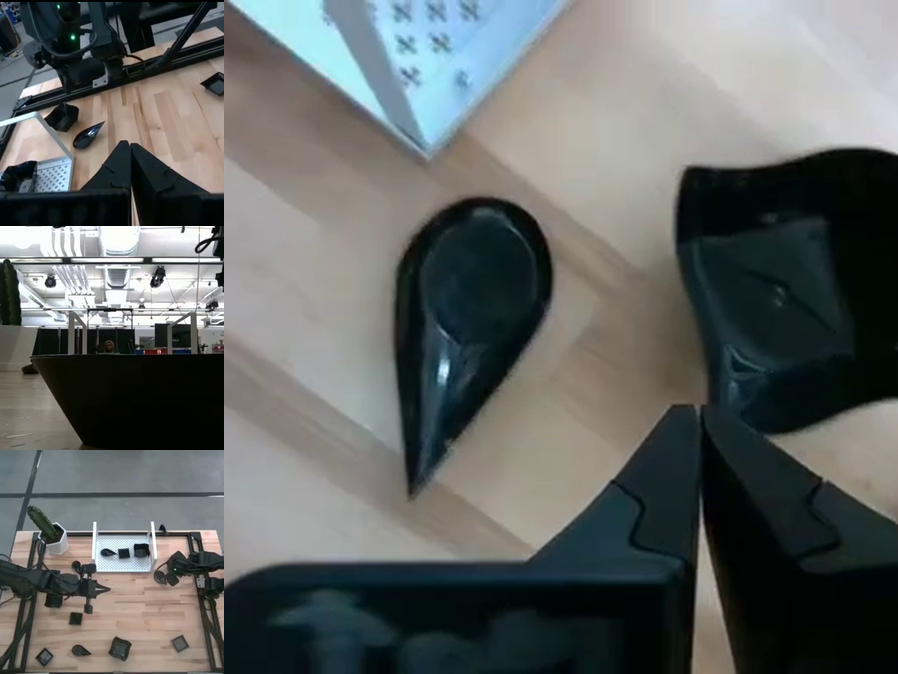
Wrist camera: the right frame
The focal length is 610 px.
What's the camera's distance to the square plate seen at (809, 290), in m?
I'd estimate 0.210 m.

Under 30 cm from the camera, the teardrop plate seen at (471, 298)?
yep

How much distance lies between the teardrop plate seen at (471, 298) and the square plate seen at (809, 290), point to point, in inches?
About 4.6 in.

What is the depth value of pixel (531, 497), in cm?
21.2 cm.

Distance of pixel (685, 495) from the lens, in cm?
It's roughly 7.0 cm from the lens.

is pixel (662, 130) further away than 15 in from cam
nope

